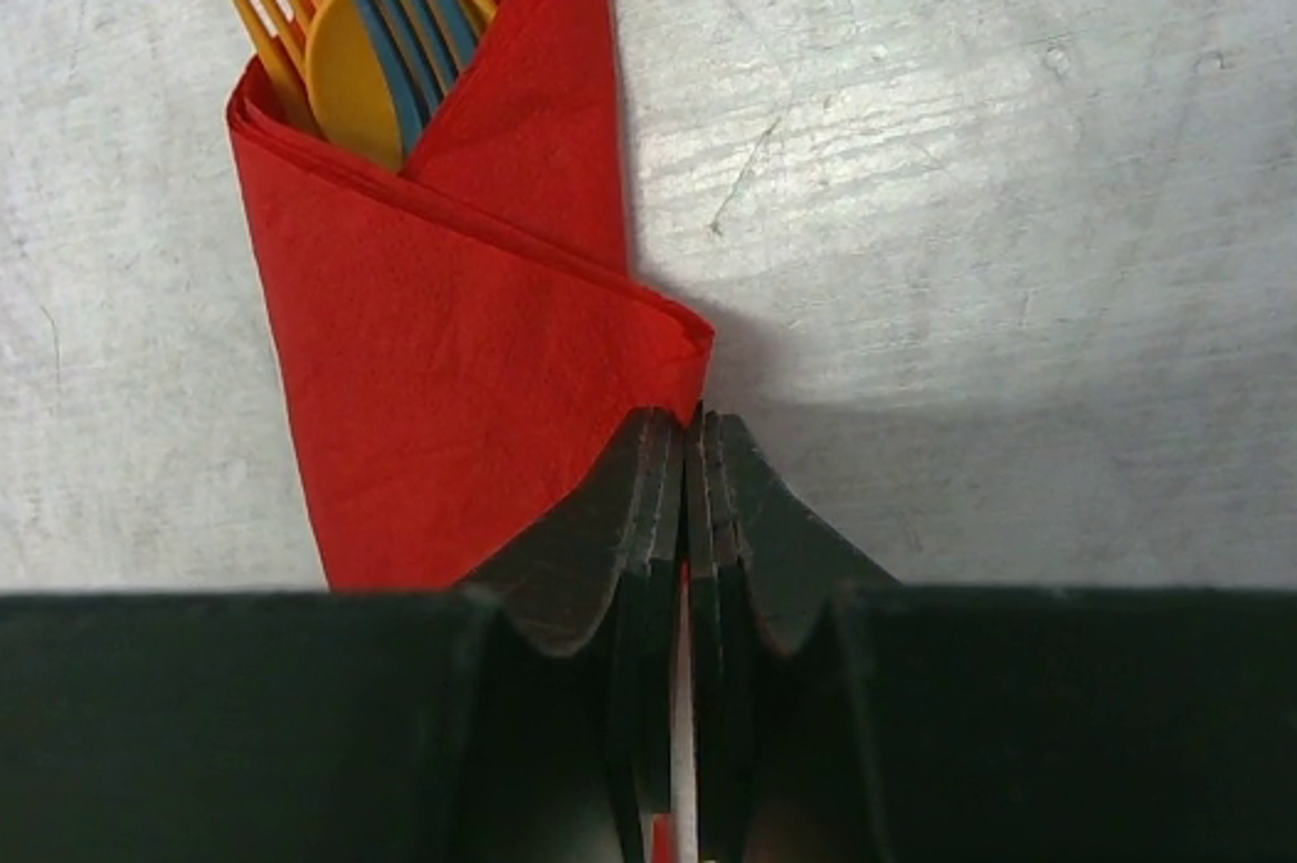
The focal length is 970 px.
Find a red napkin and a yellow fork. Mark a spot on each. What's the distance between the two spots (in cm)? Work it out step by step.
Red napkin: pixel (464, 331), depth: about 16.1 cm
Yellow fork: pixel (279, 35), depth: about 16.9 cm
Difference across the image: about 6.2 cm
Depth difference = 16.9 - 16.1 = 0.8 cm
Total distance = sqrt(difference across the image^2 + depth difference^2) = sqrt(6.2^2 + 0.8^2) = 6.3 cm
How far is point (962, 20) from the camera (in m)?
0.141
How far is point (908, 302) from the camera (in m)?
0.149
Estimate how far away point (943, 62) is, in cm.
14.3
